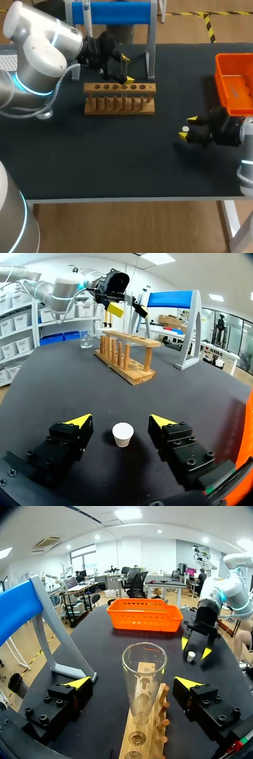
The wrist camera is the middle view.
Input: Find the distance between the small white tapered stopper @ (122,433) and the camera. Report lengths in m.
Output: Approx. 0.101 metres
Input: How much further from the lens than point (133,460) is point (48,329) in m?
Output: Approx. 1.591 metres
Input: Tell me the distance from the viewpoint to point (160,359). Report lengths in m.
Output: Approx. 0.378 metres
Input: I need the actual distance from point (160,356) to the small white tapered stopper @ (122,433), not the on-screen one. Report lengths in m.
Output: Approx. 0.362 metres
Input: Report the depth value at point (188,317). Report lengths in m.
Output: Approx. 3.943 metres
